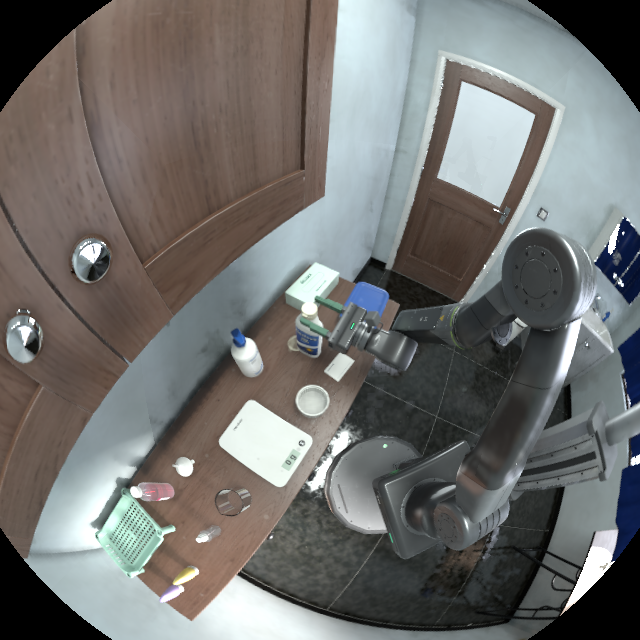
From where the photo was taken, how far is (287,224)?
0.708 m

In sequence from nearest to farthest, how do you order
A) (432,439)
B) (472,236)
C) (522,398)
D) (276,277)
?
(522,398)
(276,277)
(432,439)
(472,236)

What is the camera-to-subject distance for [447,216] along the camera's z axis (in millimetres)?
1510

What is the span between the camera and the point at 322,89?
0.677ft

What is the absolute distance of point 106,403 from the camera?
0.326 metres

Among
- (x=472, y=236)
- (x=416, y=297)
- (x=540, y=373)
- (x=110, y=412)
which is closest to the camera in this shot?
(x=540, y=373)

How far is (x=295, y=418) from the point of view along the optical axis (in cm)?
60.7

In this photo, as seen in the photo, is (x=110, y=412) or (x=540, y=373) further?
(x=110, y=412)

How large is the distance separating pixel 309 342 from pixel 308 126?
527 millimetres

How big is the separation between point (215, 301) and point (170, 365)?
21.1cm

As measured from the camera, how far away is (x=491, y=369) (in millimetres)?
1577

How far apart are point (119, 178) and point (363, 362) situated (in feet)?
2.383

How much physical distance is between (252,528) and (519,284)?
73.4 centimetres

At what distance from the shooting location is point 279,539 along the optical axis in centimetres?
87.6

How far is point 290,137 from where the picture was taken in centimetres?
23.4

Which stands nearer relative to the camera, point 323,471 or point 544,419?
point 544,419

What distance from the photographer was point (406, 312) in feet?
1.586

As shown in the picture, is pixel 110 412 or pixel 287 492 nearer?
pixel 110 412

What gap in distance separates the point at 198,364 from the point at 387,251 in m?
1.945

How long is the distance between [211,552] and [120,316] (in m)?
0.673

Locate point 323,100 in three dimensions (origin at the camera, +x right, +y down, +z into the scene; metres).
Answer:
(0.005, -0.316, 0.224)

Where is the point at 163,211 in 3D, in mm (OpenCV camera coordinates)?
(-136, -95, 152)

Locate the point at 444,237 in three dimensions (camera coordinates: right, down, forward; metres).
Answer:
(1.047, -0.694, 1.653)
